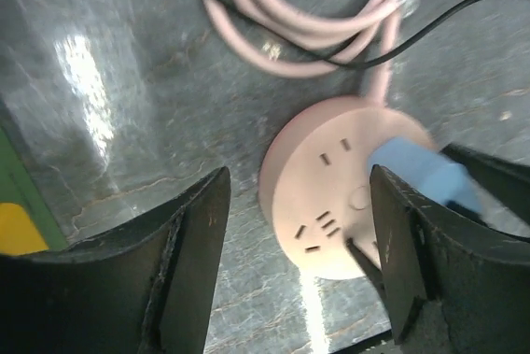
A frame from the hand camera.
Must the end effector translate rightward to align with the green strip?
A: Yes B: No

B

